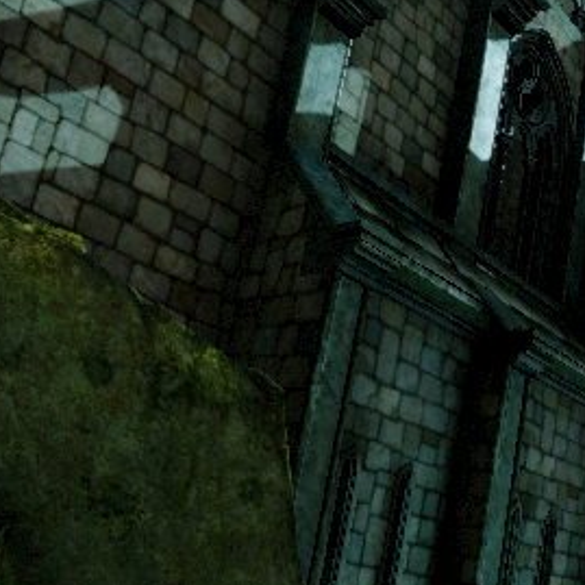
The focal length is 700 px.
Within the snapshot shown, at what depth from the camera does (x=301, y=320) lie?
6681 millimetres

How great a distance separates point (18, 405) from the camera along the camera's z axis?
214cm

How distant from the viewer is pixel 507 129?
11.9 m

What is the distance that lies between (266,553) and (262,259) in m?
5.27

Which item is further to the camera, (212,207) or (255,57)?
(255,57)

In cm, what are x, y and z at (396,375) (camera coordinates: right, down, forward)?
(119, 98, 793)

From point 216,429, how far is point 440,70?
930cm

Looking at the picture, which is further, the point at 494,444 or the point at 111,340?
the point at 494,444

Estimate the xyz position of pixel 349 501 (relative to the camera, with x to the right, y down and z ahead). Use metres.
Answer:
(0.60, 2.26, 7.25)

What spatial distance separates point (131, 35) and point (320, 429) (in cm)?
434

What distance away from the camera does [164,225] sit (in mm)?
7266

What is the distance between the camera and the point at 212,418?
8.61 ft

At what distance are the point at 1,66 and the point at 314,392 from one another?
13.1ft

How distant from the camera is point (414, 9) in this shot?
10.5 meters

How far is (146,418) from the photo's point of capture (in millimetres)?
2426

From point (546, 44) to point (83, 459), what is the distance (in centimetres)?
1264

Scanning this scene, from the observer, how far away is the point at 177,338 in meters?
2.81

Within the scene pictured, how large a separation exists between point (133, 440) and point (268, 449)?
0.60 meters

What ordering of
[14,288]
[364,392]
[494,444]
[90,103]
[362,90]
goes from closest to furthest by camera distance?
[14,288] → [90,103] → [364,392] → [494,444] → [362,90]

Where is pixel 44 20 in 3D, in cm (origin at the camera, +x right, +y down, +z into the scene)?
(-228, -244, 667)

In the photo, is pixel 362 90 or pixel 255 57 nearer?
pixel 255 57

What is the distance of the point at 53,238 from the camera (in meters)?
2.69

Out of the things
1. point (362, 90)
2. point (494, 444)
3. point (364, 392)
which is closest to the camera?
point (364, 392)
